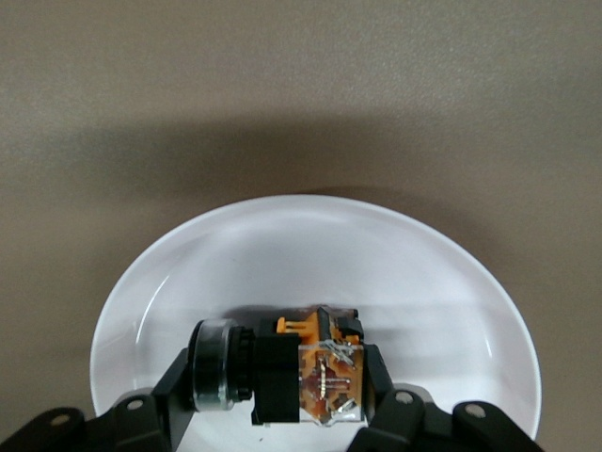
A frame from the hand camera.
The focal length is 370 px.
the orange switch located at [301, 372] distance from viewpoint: 132 mm.
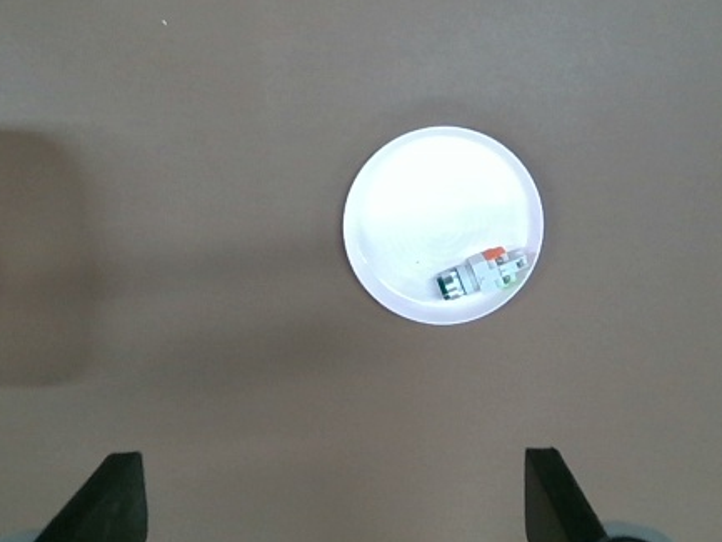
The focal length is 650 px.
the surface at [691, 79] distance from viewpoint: 570 mm.
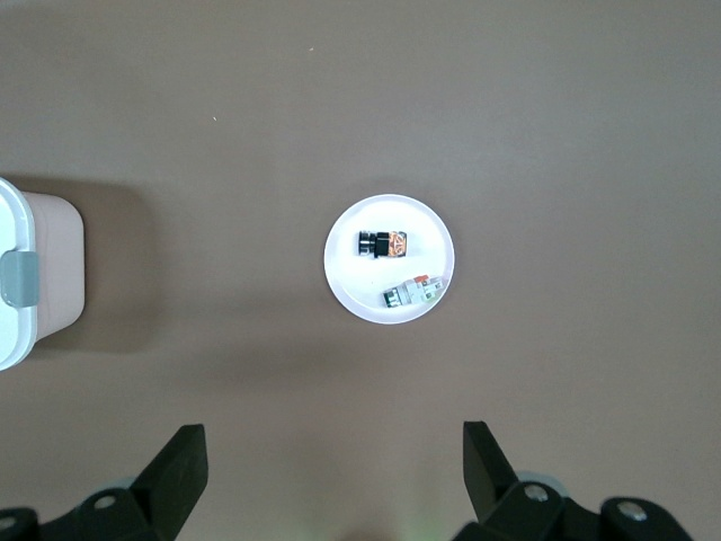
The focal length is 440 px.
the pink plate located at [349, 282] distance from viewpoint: 639 mm.
